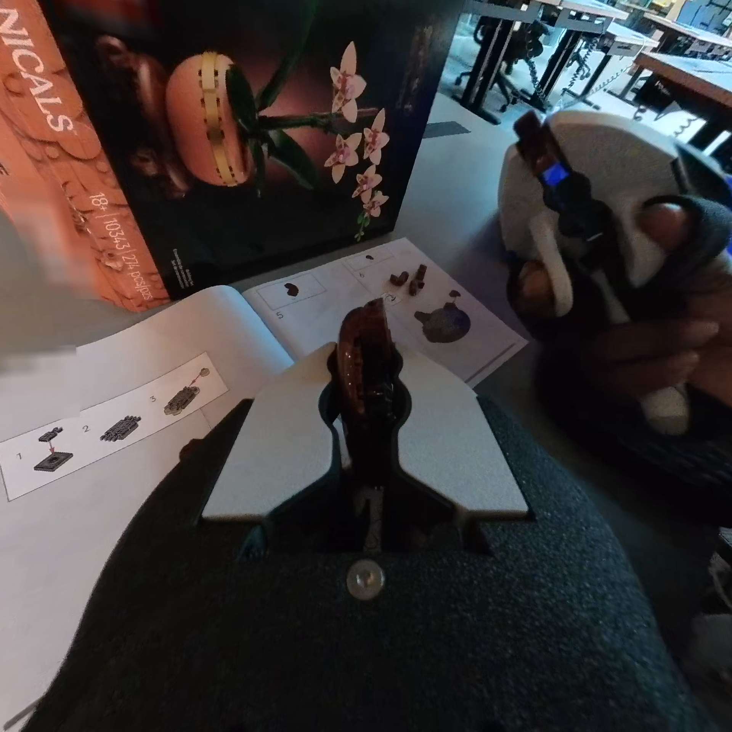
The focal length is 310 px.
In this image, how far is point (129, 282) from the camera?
20.4 cm

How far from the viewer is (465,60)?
11.345 feet

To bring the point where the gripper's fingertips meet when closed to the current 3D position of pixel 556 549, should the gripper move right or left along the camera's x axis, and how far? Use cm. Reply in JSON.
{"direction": "right", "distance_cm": 3.5}

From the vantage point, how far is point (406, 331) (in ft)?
0.89

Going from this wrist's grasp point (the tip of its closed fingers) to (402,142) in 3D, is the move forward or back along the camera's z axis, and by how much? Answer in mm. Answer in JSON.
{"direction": "forward", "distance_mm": 116}

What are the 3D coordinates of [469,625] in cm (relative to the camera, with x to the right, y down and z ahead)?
(1.5, 3.8, 4.5)

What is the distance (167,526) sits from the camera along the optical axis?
0.06m

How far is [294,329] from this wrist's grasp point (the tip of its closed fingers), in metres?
0.12

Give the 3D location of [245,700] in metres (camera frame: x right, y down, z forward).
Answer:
(-0.015, 0.042, 0.039)

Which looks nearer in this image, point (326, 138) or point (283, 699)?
point (283, 699)

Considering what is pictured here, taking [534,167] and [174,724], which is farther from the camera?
[534,167]

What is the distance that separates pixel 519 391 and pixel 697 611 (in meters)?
0.17

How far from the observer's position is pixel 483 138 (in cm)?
58.5

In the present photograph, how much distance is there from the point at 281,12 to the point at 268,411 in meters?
0.20

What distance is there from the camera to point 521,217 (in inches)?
5.43

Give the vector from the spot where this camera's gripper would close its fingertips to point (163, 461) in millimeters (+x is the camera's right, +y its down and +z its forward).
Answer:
(-116, 63, 31)

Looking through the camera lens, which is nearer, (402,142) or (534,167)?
(534,167)

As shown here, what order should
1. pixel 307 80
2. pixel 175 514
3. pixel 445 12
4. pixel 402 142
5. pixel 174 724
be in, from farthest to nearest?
pixel 402 142 → pixel 445 12 → pixel 307 80 → pixel 175 514 → pixel 174 724

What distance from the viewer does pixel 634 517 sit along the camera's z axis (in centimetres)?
21.7

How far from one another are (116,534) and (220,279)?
18.2 centimetres

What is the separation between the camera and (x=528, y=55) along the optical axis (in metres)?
2.83

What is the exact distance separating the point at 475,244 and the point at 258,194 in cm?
26.3

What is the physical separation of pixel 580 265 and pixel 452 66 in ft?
14.93

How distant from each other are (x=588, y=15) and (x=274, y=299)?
401.3 centimetres

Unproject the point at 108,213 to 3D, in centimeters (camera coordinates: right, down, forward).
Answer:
(-14.3, -8.4, 17.0)

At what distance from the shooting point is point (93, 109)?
5.45 inches

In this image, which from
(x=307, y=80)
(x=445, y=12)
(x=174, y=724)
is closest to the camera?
(x=174, y=724)
